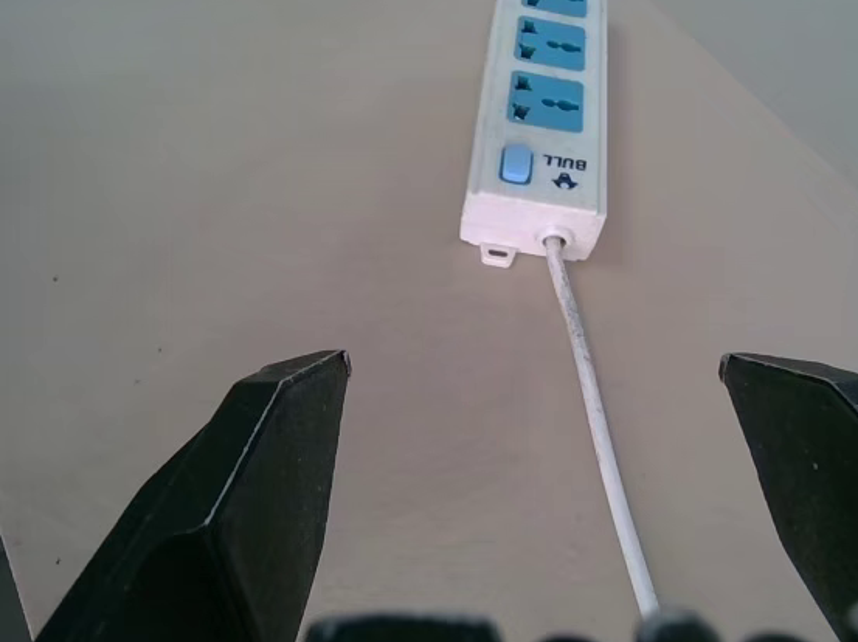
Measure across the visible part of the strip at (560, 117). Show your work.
Actual span ≈ 5.8 cm
Edge pixels: (479, 105), (607, 125)
Span in the image = √((607 - 479)² + (125 - 105)²) = 130 px
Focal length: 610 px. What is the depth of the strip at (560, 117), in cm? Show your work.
Distance = focal length × actual span / span in the image = 610 × 5.8 / 130 = 27.2 cm
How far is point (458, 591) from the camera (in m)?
0.21
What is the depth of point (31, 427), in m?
0.22
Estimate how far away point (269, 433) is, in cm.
7.0
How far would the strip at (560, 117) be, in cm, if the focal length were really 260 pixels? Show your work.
Distance = focal length × actual span / span in the image = 260 × 5.8 / 130 = 11.6 cm
